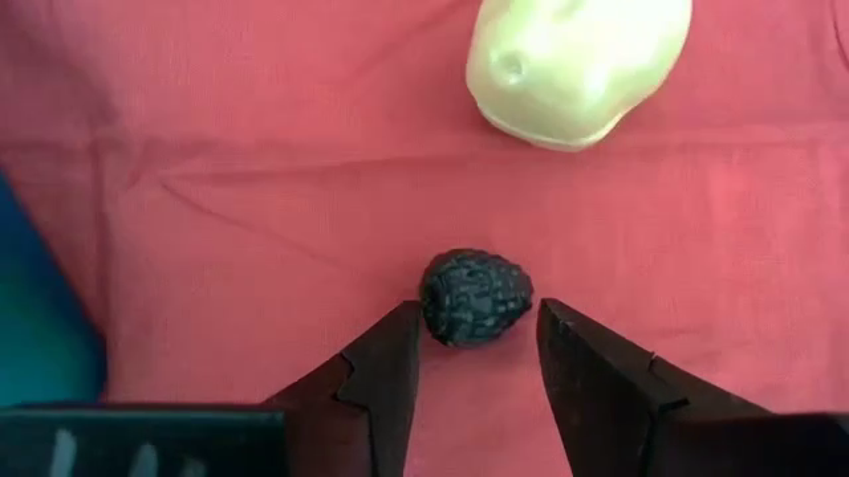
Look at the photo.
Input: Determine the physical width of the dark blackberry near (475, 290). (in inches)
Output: 1.1 inches
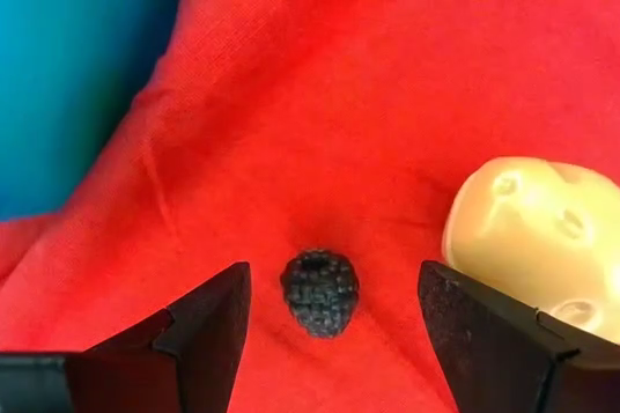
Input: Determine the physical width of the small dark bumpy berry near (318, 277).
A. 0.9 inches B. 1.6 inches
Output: A
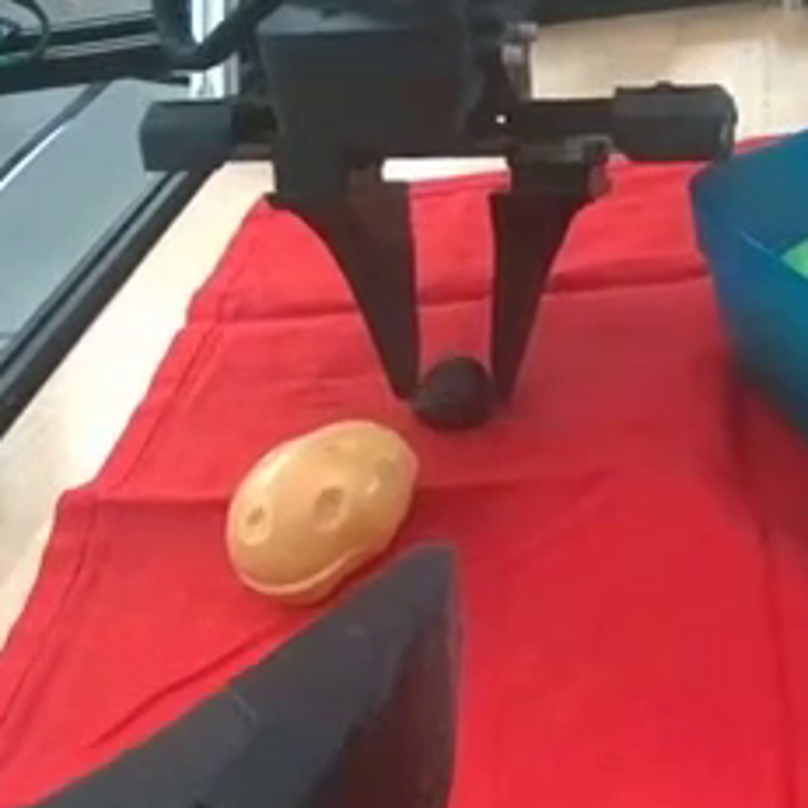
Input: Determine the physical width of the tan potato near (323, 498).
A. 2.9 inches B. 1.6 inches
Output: B
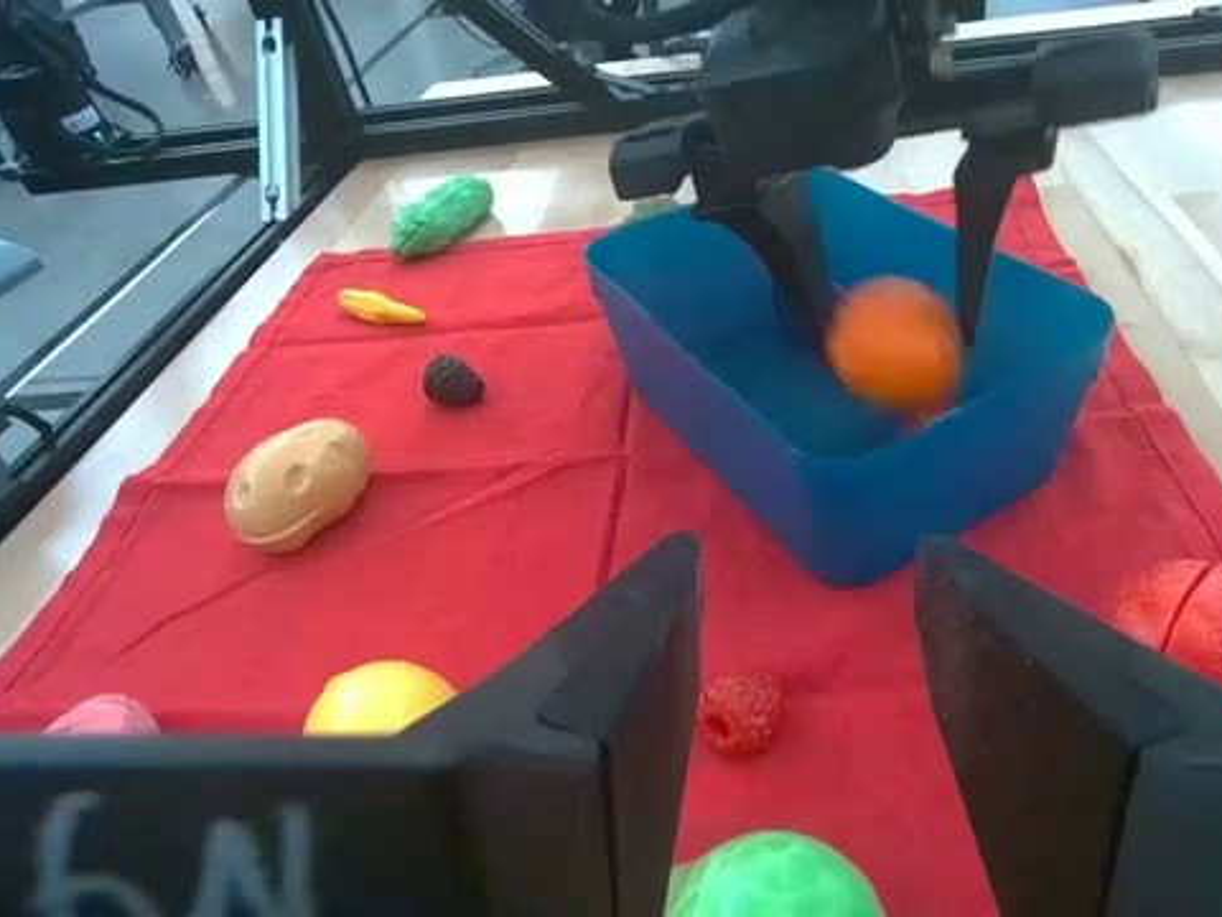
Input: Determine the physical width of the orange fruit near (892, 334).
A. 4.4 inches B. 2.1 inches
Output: B
